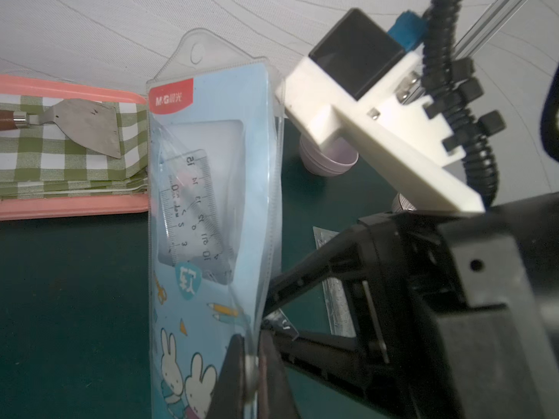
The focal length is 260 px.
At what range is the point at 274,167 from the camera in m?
0.100

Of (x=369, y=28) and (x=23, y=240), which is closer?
(x=369, y=28)

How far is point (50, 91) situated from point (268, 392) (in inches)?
18.16

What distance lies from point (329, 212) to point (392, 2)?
37.5 centimetres

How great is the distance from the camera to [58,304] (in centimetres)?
23.1

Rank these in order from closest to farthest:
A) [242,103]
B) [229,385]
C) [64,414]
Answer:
[229,385] → [242,103] → [64,414]

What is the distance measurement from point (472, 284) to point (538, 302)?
2.0cm

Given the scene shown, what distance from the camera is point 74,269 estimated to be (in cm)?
25.0

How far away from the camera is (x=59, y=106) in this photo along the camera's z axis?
299mm

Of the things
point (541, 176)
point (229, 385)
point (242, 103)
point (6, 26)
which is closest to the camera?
point (229, 385)

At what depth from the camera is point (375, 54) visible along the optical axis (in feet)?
0.373

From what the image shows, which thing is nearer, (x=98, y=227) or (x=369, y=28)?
(x=369, y=28)

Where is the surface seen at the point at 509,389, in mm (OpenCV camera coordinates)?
(62, 46, 80)

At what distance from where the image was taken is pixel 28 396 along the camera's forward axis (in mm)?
192

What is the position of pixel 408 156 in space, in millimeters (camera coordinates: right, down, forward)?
(51, -20, 111)

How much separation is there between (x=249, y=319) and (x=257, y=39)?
1.535 ft

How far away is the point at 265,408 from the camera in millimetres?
64

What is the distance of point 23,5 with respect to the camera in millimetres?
282

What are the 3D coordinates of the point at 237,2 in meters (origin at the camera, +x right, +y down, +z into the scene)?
(-0.065, -0.297, 0.387)

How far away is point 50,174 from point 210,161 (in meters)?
0.300

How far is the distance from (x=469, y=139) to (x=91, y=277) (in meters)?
0.328

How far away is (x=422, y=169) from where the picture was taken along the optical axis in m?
0.109

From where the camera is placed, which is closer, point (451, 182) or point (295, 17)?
point (451, 182)
